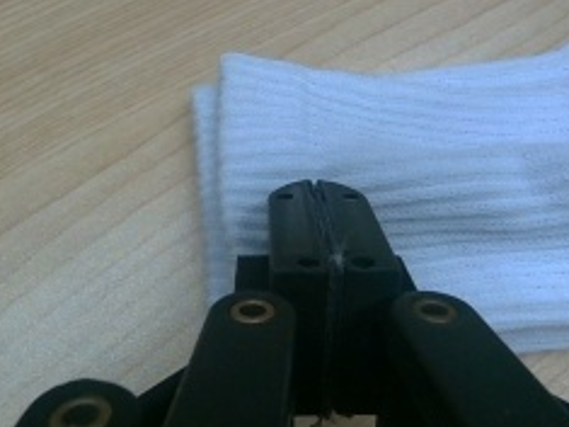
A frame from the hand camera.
**Question:** How far from the ribbed cuff seen at 429,175 is pixel 320,197 (cm)?
**Answer:** 2.3 centimeters or so.

**Question:** What's the distance from my viewpoint to pixel 30,367 (cm)?
**Answer:** 11.2 centimeters or so.

